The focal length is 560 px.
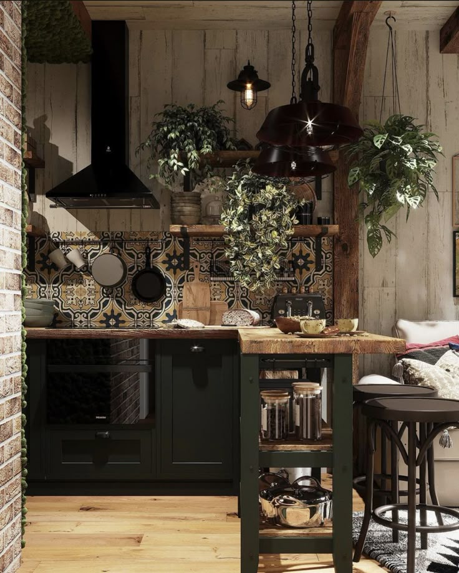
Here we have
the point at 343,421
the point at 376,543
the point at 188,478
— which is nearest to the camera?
the point at 343,421

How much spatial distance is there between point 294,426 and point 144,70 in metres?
3.06

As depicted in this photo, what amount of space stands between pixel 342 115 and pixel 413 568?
183cm

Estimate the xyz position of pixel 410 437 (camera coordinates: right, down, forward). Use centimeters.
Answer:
(74, 61, 228)

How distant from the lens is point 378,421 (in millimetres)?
2354

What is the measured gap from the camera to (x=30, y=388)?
140 inches

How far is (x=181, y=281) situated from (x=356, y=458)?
71.3 inches

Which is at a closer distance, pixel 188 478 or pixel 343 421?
pixel 343 421

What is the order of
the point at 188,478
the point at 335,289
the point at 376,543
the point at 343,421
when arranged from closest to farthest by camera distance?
the point at 343,421 < the point at 376,543 < the point at 188,478 < the point at 335,289

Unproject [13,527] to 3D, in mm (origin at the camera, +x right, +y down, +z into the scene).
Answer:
(-865, 968, 2246)

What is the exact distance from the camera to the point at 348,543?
224 cm

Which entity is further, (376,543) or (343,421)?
(376,543)

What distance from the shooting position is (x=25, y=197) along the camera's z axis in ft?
7.97

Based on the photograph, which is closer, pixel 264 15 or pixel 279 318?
pixel 279 318

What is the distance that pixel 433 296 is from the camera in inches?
167

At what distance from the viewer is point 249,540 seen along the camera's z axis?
2242 millimetres

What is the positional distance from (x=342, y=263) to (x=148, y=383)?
1.67m

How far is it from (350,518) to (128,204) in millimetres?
2667

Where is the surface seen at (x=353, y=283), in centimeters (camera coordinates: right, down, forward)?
(92, -3, 414)

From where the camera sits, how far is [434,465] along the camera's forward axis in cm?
315

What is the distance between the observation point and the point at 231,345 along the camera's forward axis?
11.7 feet

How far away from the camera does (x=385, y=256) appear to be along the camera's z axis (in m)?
4.26

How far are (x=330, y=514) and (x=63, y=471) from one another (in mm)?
1881
